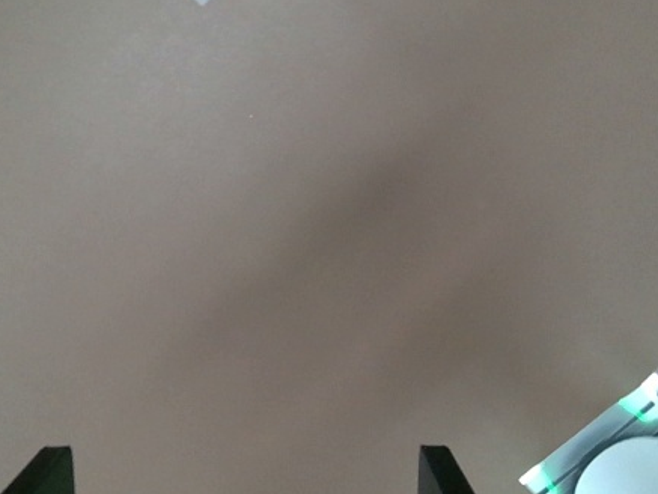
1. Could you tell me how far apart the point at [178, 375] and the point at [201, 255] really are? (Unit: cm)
13.5 cm.
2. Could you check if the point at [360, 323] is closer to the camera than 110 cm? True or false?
True.
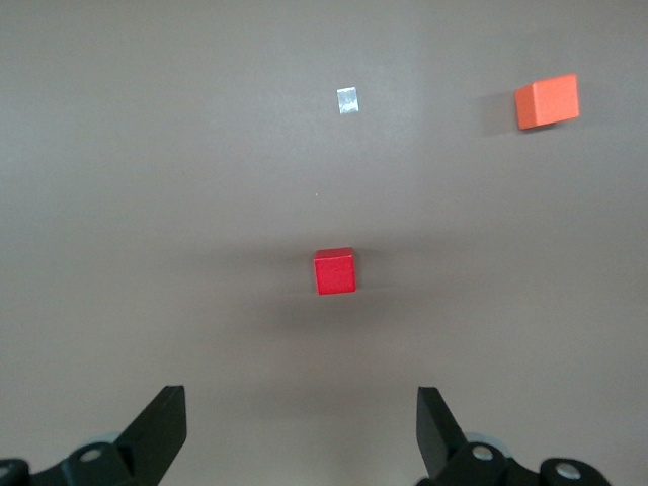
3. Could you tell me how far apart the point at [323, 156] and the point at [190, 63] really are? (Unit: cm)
20.5 cm.
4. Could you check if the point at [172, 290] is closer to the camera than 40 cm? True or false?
False.
